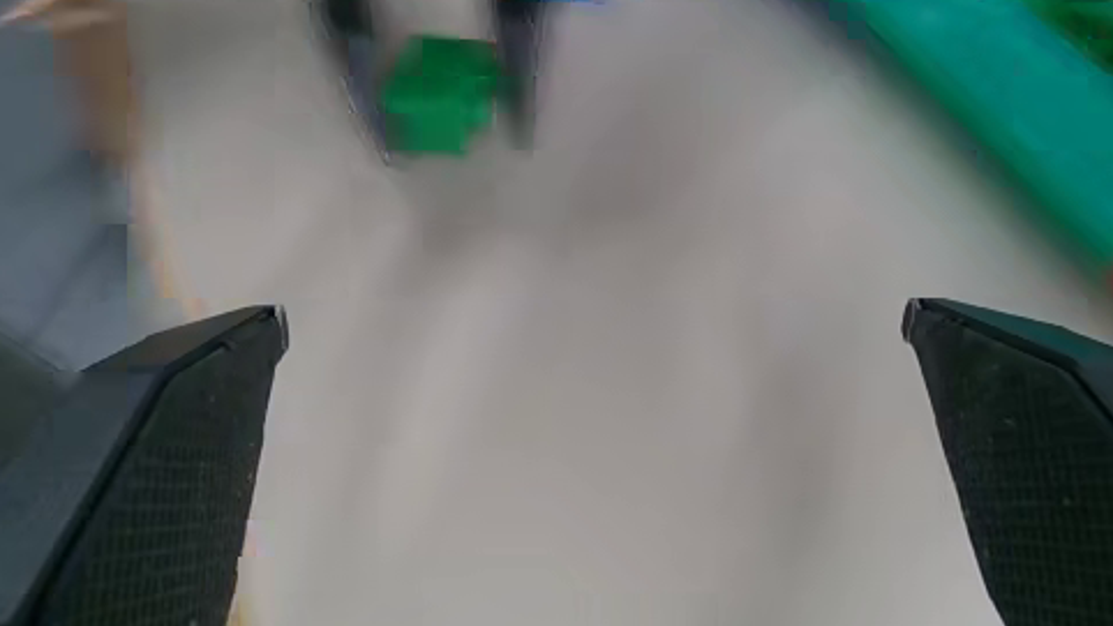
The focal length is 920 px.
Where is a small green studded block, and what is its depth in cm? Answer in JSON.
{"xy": [439, 88], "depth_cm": 23.0}
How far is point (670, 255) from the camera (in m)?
0.23
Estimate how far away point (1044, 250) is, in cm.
23.2
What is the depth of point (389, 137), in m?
0.23
